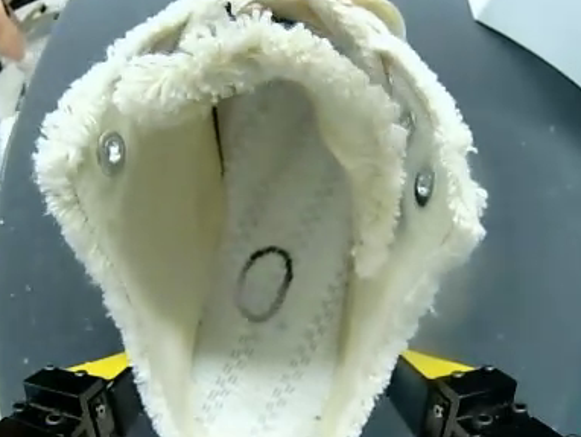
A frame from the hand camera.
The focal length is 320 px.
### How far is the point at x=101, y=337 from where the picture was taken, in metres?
0.134 m

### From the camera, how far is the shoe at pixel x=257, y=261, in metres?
0.139 m

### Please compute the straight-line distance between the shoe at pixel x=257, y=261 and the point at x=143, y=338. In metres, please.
0.068 m

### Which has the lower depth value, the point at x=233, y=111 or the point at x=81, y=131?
the point at x=81, y=131

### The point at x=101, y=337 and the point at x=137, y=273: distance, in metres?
0.091 m

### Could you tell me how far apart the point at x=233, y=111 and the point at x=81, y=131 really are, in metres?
0.110 m

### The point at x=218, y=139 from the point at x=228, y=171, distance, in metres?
0.018 m

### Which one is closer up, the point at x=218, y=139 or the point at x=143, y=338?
the point at x=143, y=338

